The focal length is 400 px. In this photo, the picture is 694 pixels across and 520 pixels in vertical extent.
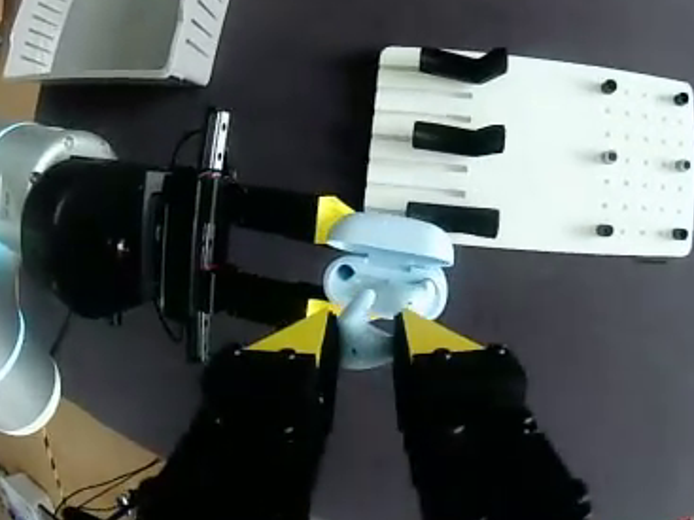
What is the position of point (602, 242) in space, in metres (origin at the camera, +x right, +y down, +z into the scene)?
(0.206, -0.004, 0.279)

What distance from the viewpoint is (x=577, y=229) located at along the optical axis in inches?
11.12

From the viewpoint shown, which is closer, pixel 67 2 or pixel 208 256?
pixel 208 256

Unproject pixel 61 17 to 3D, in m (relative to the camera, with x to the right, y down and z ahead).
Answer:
(-0.429, -0.312, 0.389)

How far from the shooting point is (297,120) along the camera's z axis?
1.088ft

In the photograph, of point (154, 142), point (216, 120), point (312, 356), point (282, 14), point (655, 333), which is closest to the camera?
point (312, 356)

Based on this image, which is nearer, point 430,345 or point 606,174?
point 430,345

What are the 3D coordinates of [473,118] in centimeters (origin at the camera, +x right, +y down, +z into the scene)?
(10.0, -11.0, 29.0)

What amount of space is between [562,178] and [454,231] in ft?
0.328

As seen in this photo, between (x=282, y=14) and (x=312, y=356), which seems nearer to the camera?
(x=312, y=356)

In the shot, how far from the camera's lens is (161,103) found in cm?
36.3

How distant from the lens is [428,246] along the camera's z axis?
0.141 m

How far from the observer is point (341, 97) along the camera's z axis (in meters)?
0.320

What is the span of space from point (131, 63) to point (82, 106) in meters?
0.096

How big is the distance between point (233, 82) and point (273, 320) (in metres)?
0.258

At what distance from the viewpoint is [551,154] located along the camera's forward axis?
0.279 m

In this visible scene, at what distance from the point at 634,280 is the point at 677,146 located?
0.125 metres

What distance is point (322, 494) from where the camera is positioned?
37.8cm

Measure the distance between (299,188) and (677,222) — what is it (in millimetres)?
337

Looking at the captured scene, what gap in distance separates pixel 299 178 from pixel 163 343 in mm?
235

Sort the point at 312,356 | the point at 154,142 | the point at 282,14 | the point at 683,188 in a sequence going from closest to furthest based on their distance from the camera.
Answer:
the point at 312,356, the point at 683,188, the point at 282,14, the point at 154,142

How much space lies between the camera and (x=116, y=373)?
0.424 metres

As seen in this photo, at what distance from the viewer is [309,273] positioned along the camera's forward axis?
1.134 feet
